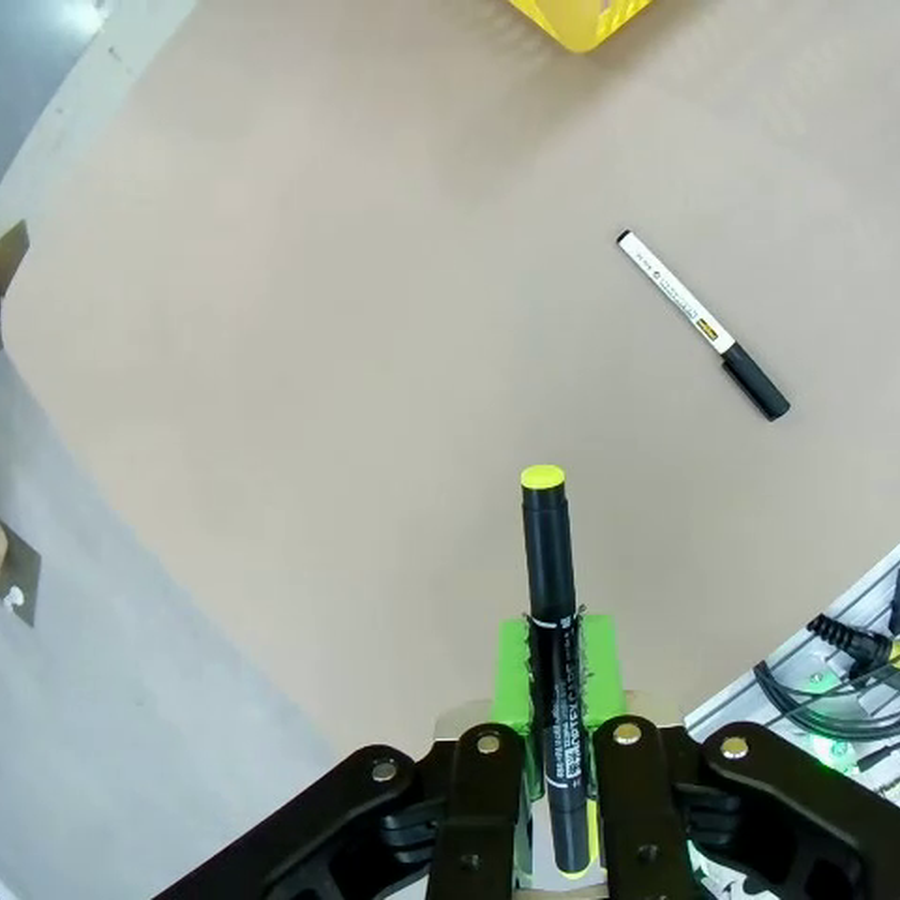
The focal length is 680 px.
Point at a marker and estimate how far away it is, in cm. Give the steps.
Location: (741, 366)
Edges: (625, 231), (782, 415)
Apparent span = √((782 - 625)² + (415 - 231)²) = 242 px
Actual span ≈ 13.8 cm
Depth = focal length × actual span / apparent span = 680 × 13.8 / 242 = 38.8 cm
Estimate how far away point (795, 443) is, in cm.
38.0
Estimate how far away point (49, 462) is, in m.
1.523
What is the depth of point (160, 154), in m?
0.400
